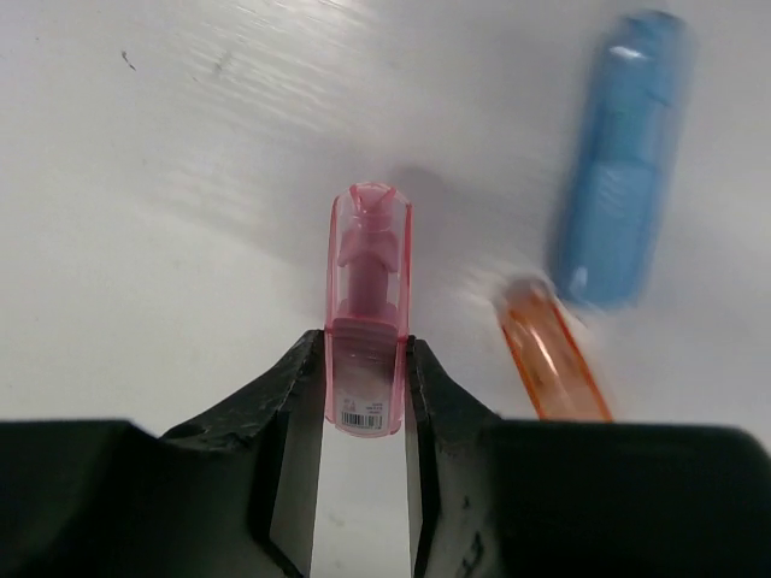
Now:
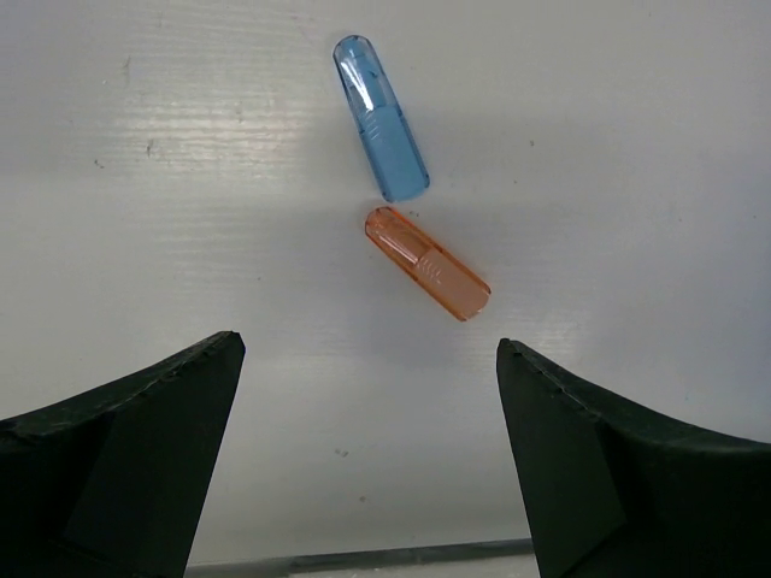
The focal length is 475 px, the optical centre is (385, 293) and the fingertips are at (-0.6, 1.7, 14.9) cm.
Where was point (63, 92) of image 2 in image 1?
out of view
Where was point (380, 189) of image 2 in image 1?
[551, 267]
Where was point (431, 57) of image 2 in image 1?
out of view
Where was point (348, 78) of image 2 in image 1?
[614, 92]
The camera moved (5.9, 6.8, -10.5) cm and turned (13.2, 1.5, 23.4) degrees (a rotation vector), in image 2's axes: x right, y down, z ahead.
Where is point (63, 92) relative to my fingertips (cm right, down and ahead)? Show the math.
In image 1: out of view, so can't triangulate
Estimated depth ≈ 22.9 cm
Right of the camera ≈ -15.8 cm
Down from the camera ≈ -9.9 cm
From the fingertips = (right, down, depth) - fingertips = (-15.8, -9.9, 22.9) - (-0.6, 1.7, 14.9) = (-15.2, -11.6, 8.0) cm
Between the fingers? no
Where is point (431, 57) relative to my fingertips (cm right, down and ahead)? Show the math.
In image 1: out of view, so can't triangulate
Estimated depth ≈ 24.5 cm
Right of the camera = (x - centre x) · depth / focal length = (431 - 385) · 24.5 / 475 = 2.4 cm
Down from the camera = (y - centre y) · depth / focal length = (57 - 293) · 24.5 / 475 = -12.2 cm
From the fingertips = (right, down, depth) - fingertips = (2.4, -12.2, 24.5) - (-0.6, 1.7, 14.9) = (3.0, -13.9, 9.6) cm
Between the fingers? no
